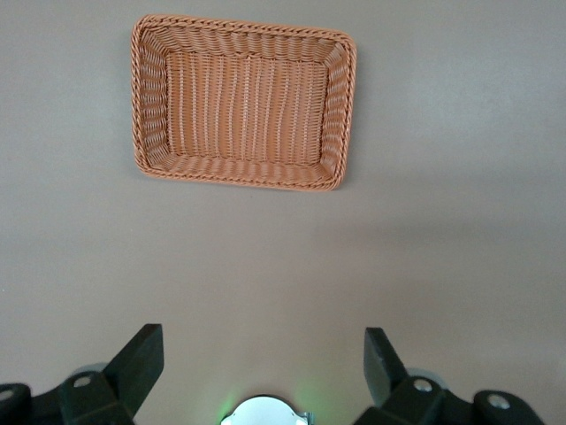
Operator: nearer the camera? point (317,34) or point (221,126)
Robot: Point (317,34)
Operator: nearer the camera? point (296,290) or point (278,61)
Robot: Point (278,61)
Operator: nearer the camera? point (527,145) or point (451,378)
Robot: Point (527,145)
